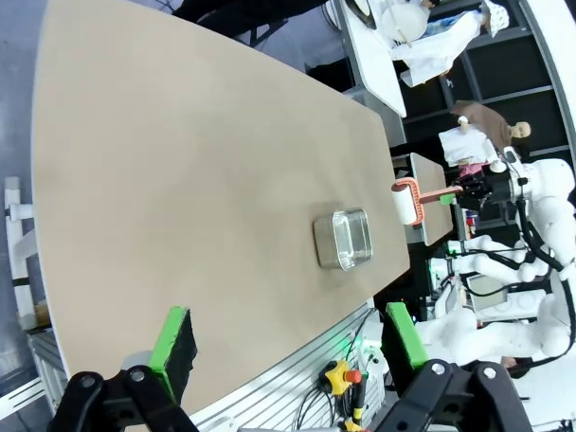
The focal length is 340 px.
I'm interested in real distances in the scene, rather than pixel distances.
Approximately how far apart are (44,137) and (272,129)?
0.429m

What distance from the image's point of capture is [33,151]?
0.952 feet

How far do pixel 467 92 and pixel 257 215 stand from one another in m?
4.962

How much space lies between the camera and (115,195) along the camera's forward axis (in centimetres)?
37.0

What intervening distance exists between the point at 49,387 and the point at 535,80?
5.664 meters

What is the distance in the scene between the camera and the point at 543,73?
3.584m

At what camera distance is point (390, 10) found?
1.707 metres

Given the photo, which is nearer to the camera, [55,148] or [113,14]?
[55,148]

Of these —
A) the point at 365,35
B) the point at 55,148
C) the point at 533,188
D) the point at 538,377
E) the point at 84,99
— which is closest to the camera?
the point at 55,148

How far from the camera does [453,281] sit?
2313 millimetres

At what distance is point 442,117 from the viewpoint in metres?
4.586

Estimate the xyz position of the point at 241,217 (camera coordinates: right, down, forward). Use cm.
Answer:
(-7.4, 0.2, 54.2)

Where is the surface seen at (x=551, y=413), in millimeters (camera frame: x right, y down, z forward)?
(871, 646, 746)

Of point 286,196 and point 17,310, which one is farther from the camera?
point 17,310

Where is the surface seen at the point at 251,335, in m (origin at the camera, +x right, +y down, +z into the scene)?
(-0.057, 0.186, 0.512)

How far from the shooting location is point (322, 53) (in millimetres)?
3097

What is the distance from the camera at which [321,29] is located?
3.218 meters

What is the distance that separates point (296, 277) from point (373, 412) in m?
0.883

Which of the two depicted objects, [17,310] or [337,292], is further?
[17,310]

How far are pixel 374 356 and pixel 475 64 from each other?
4.803m

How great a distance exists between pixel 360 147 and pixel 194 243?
69.9 cm

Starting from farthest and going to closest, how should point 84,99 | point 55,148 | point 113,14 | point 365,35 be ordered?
point 365,35 > point 113,14 > point 84,99 > point 55,148

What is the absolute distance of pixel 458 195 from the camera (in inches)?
29.61
